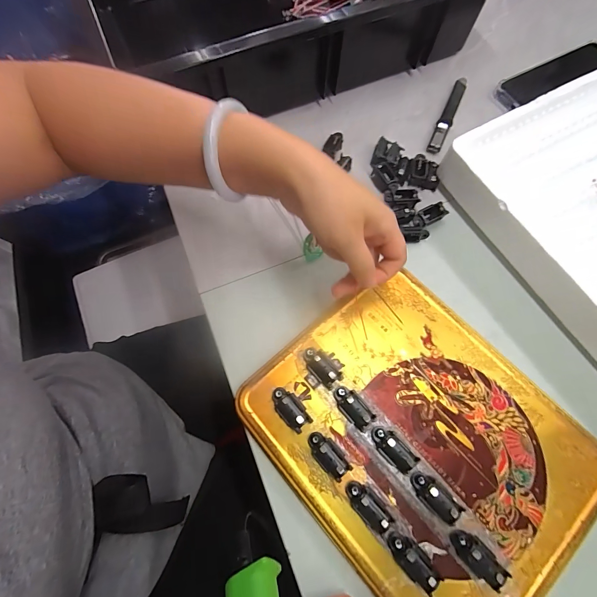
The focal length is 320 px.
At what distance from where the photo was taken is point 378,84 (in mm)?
400

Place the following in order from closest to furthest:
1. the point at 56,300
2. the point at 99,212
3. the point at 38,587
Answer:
1. the point at 38,587
2. the point at 56,300
3. the point at 99,212

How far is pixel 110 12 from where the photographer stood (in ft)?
1.46

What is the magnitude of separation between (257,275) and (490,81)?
1.245 ft

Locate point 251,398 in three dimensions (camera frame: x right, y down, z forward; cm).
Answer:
(-3.7, 8.0, 25.4)

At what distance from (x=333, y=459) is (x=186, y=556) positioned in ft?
0.79

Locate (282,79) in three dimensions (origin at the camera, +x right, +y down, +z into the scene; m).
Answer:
(-0.020, -0.270, 0.393)

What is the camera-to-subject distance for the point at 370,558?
0.708ft

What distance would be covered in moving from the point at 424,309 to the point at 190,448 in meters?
0.32

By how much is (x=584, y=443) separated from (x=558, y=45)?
48.1 cm

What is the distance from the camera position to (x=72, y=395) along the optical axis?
331 mm

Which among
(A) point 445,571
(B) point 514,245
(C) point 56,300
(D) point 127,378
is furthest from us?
(C) point 56,300

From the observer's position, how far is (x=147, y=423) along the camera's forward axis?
1.181 ft

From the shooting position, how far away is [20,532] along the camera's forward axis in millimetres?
187

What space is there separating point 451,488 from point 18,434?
0.965ft

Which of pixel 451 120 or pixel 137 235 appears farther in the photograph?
pixel 137 235

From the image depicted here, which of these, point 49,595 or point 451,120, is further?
point 451,120

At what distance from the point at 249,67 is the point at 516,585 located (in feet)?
1.76

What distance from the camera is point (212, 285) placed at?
304 mm

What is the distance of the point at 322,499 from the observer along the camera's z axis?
0.23m

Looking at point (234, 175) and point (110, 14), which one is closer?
point (234, 175)

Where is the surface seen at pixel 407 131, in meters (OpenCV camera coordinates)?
(0.128, -0.196, 0.374)

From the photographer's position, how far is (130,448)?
1.088 ft
